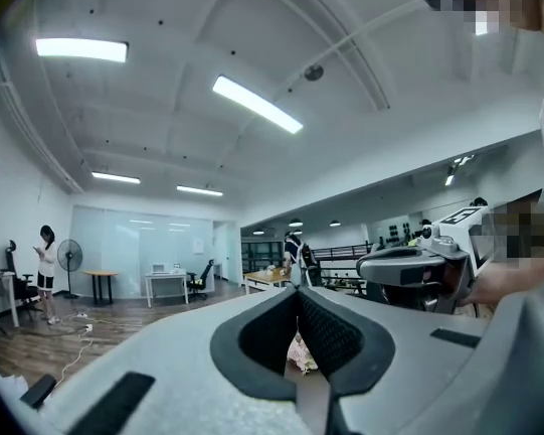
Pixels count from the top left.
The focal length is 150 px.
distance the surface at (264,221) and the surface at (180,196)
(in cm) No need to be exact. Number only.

273

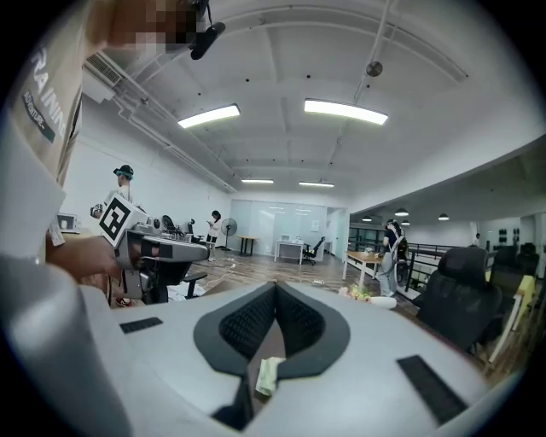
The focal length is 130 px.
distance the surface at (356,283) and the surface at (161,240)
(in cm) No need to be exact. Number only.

363

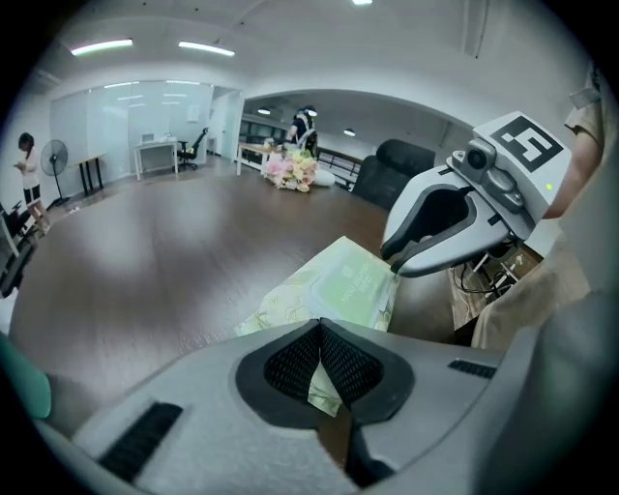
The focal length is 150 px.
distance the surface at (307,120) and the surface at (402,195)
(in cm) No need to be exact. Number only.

254

